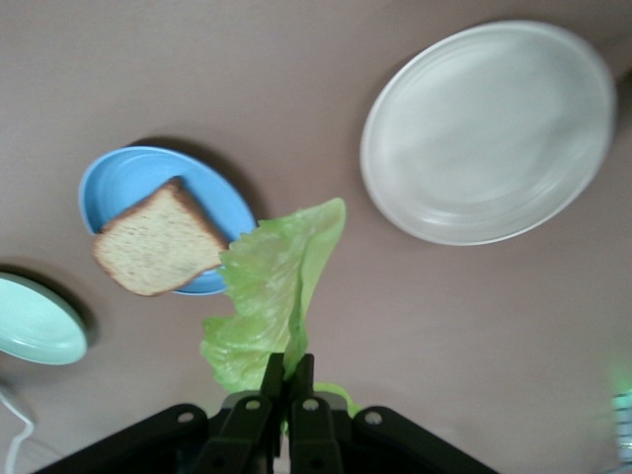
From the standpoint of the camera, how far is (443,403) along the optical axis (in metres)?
0.601

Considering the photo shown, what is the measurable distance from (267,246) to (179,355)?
1.727 feet

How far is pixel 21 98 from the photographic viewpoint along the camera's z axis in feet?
1.222

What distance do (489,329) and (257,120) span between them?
0.381 m

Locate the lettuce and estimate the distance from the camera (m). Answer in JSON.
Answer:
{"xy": [272, 297], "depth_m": 0.161}

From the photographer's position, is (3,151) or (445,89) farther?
(3,151)

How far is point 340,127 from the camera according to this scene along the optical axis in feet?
1.153

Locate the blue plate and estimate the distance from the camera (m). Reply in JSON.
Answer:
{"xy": [127, 178], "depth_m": 0.403}

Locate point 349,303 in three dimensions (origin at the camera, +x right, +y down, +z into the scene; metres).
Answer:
(0.039, 0.083, 0.490)

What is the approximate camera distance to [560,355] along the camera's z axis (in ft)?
1.652

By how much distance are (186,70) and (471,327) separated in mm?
438

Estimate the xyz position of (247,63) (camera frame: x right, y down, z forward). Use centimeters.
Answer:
(-6.1, -15.1, 32.8)

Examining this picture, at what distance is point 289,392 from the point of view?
0.138 meters

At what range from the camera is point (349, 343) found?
1.769ft

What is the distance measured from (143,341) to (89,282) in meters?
0.129

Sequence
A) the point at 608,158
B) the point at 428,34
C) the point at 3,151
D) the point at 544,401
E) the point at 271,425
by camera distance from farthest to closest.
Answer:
the point at 544,401
the point at 3,151
the point at 608,158
the point at 428,34
the point at 271,425

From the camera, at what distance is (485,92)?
1.030ft

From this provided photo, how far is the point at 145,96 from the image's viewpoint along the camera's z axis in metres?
0.356

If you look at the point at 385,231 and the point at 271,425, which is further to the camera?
the point at 385,231
